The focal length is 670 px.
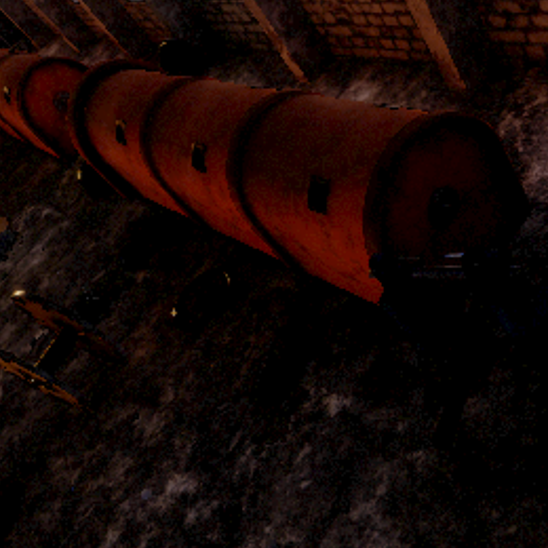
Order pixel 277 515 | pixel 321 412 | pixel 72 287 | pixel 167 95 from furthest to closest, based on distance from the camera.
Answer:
pixel 72 287
pixel 167 95
pixel 321 412
pixel 277 515

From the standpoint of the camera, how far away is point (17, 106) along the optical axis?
59.5 feet

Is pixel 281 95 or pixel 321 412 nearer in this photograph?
pixel 321 412

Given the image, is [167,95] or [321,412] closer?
[321,412]

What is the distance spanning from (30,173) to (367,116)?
15.3 metres

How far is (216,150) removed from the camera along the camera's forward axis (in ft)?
32.7

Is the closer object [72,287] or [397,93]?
[397,93]

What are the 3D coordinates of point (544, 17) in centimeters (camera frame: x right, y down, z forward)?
(379, -354, 914)

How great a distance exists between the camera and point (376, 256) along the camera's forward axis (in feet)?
20.3

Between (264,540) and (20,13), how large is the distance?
84.6 feet

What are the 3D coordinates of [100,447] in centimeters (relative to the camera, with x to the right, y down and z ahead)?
(-251, 265, 1056)

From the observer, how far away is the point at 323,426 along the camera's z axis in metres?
8.22

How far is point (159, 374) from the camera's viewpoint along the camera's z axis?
10941 mm

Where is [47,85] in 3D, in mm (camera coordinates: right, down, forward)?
(-5349, -4554, 18348)

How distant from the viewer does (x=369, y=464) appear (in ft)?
24.4

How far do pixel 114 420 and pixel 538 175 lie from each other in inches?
286

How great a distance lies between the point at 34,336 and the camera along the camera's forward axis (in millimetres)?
14125

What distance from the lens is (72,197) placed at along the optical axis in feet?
57.6

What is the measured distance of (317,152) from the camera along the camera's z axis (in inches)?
317

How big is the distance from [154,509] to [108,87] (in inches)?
324

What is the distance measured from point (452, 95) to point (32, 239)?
35.8ft

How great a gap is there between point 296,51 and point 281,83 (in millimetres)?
1205

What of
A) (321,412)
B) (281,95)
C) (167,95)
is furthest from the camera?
(167,95)
